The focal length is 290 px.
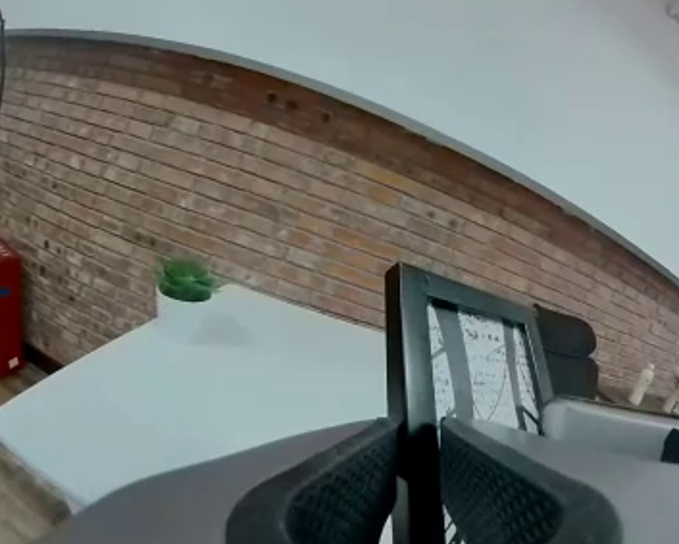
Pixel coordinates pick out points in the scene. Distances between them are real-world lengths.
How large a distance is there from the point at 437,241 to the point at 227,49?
2.978 feet

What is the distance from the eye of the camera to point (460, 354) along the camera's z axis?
12.2 centimetres

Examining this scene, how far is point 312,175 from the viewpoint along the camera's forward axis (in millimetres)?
939

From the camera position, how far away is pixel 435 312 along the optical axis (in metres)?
0.12

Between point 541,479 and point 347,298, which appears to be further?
point 347,298

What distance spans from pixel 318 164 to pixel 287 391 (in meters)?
0.69

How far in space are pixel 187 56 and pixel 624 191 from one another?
169.0 centimetres

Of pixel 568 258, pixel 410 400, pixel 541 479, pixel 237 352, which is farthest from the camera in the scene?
pixel 568 258

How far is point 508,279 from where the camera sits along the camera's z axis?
3.148ft

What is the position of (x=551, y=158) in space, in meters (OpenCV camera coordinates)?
(0.673, -0.387, 0.751)

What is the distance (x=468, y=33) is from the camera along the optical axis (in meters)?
0.70

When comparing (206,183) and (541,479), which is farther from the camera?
(206,183)

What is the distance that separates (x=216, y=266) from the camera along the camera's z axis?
100.0cm

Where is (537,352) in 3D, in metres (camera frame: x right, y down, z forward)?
(0.108, 0.047, 0.134)

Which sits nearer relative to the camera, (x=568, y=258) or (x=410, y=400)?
(x=410, y=400)

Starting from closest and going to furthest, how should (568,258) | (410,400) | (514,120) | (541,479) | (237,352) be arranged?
(541,479) → (410,400) → (237,352) → (514,120) → (568,258)

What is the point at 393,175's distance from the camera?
924mm

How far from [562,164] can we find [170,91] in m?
1.38

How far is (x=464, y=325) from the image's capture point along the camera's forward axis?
12.7 centimetres

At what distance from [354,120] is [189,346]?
0.80 metres

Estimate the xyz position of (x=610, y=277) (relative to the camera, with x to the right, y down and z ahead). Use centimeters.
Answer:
(118.8, 2.4, 93.3)

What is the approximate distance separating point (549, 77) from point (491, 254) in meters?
0.67

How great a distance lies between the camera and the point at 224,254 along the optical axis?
99.2cm
